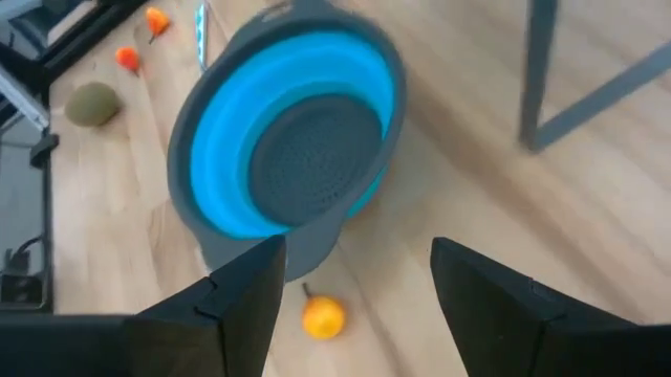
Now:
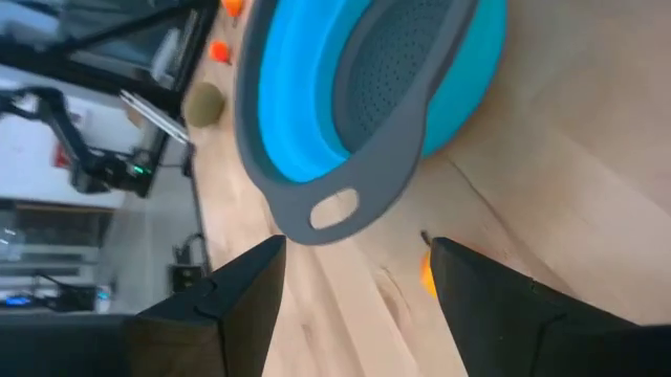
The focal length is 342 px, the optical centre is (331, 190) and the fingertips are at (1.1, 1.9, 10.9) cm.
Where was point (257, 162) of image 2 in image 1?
[187, 203]
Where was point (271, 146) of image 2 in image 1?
[198, 189]
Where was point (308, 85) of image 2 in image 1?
[237, 145]
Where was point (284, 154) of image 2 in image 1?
[208, 199]
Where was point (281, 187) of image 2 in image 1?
[214, 234]
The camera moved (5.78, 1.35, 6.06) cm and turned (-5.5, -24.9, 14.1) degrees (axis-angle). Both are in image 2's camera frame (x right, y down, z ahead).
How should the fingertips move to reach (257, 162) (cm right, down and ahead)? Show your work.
Match in image 1: (187, 203)
Lens distortion: small
Without the rotation = (187, 203) rotated by (5.5, 24.9, -14.1) degrees = (345, 185)
Parallax in x = 345 - 257 = 88 px
Pixels from centre = 345 - 331 = 14 px
Depth = (focal length * move right - pixels from centre * move ahead) / parallax = (342 * 5.78 - 14 * 6.06) / 88 = (1976.76 - 84.84) / 88 = 1891.92 / 88 = 21.5 cm
Right of the camera = (x - centre x) * depth / focal length = (257 - 331) * 21.5 / 342 = -4.7 cm
Down from the camera = (y - centre y) * depth / focal length = (162 - 190) * 21.5 / 342 = -1.8 cm
Offset = (right, down, depth) - fingertips = (-4.7, -1.8, 21.5) - (1.1, 1.9, 10.9) = (-5.8, -3.7, 10.6) cm
Would the fingertips close on that exact spot? no
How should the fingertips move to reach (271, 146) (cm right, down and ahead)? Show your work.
Match in image 1: (198, 189)
Lens distortion: small
Without the rotation = (198, 189) rotated by (5.5, 24.9, -14.1) degrees = (351, 170)
Parallax in x = 351 - 271 = 80 px
Pixels from centre = 351 - 331 = 20 px
Depth = (focal length * move right - pixels from centre * move ahead) / parallax = (342 * 5.78 - 20 * 6.06) / 80 = (1976.76 - 121.2) / 80 = 1855.56 / 80 = 23.2 cm
Right of the camera = (x - centre x) * depth / focal length = (271 - 331) * 23.2 / 342 = -4.1 cm
Down from the camera = (y - centre y) * depth / focal length = (146 - 190) * 23.2 / 342 = -3.0 cm
Offset = (right, down, depth) - fingertips = (-4.1, -3.0, 23.2) - (1.1, 1.9, 10.9) = (-5.2, -4.9, 12.3) cm
Would the fingertips close on that exact spot? no
